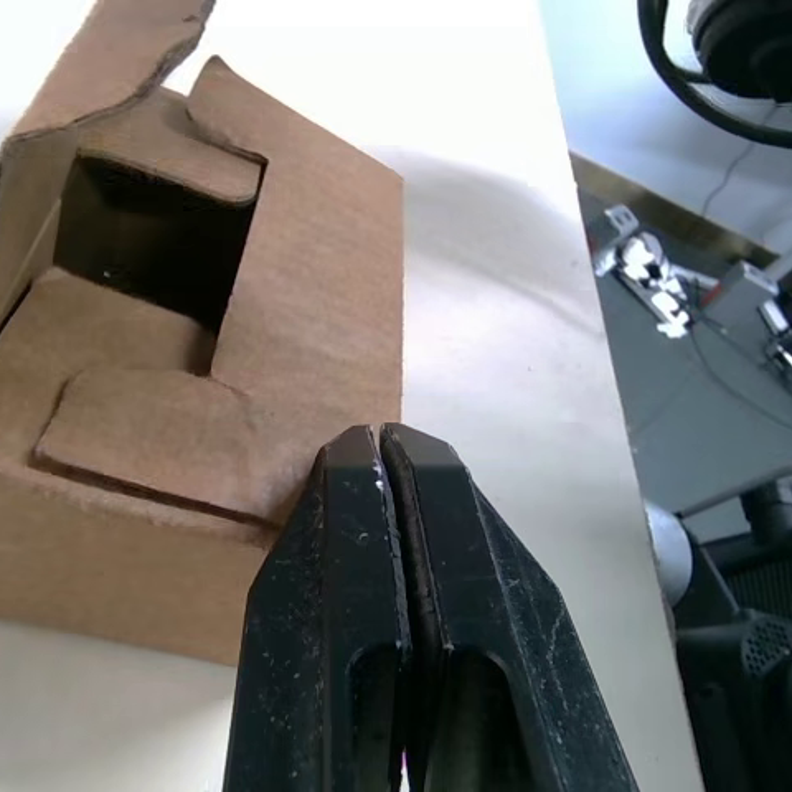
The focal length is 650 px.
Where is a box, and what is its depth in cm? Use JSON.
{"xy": [180, 317], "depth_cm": 10.8}
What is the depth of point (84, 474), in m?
0.084
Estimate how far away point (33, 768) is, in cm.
10.3
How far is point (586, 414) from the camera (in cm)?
21.3
